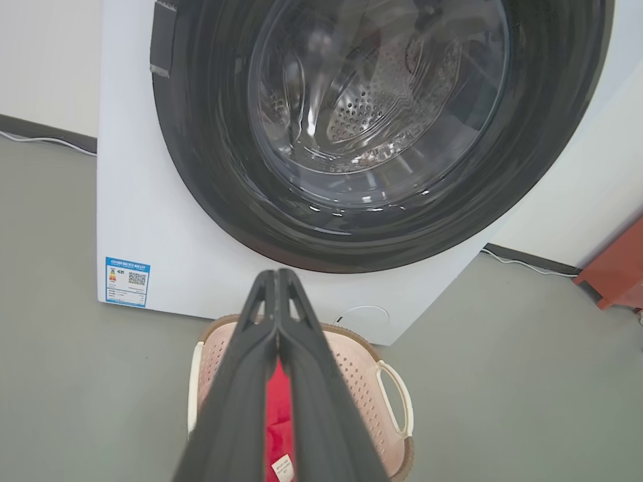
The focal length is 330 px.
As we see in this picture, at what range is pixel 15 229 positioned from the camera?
527mm

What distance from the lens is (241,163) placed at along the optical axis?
371 millimetres

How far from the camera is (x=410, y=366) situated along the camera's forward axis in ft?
2.170

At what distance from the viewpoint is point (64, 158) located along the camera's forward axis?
720mm

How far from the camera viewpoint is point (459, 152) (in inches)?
16.85

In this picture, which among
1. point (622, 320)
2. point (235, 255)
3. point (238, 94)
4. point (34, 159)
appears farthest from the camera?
point (622, 320)

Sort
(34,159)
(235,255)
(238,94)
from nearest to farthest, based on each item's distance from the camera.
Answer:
(238,94) → (235,255) → (34,159)

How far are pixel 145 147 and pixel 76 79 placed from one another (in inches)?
25.13

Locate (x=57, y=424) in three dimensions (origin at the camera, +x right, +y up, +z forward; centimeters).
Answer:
(-31.8, -22.4, 36.1)

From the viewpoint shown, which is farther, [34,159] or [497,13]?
[34,159]

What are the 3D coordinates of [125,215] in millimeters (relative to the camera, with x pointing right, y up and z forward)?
(-252, 32, 396)

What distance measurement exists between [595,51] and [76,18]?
933mm

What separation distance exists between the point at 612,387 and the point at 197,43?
3.721ft

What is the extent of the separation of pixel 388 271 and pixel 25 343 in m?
0.537

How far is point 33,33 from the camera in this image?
2.143 ft

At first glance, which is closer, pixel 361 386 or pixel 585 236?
pixel 361 386

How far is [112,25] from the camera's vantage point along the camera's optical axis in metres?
0.270

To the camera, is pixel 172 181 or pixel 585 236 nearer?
pixel 172 181

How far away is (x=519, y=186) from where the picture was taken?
433mm

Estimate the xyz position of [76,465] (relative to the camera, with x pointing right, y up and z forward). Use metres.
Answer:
(-0.277, -0.257, 0.342)

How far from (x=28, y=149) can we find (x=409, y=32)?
87.1cm

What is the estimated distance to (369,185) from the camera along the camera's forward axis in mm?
446

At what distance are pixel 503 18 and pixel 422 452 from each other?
0.590 metres
